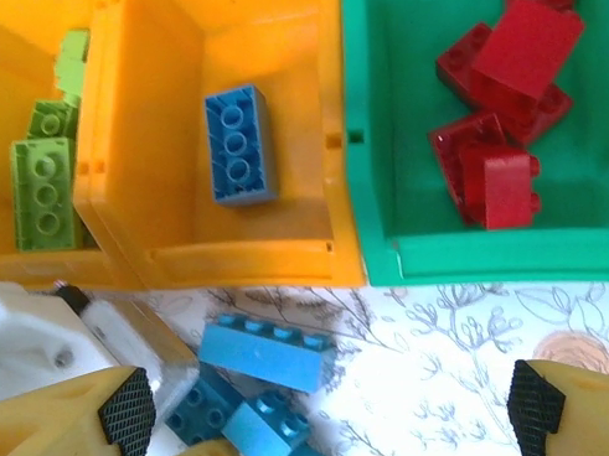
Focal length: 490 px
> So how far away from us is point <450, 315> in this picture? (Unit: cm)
~24.4 cm.
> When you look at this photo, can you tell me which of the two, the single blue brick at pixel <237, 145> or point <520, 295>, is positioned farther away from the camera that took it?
The single blue brick at pixel <237, 145>.
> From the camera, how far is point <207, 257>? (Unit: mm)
~242 mm.
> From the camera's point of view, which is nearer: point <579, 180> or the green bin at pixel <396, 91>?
Point <579, 180>.
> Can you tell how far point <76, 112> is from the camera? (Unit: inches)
~12.0 in.
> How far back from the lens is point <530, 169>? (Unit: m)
~0.195 m.
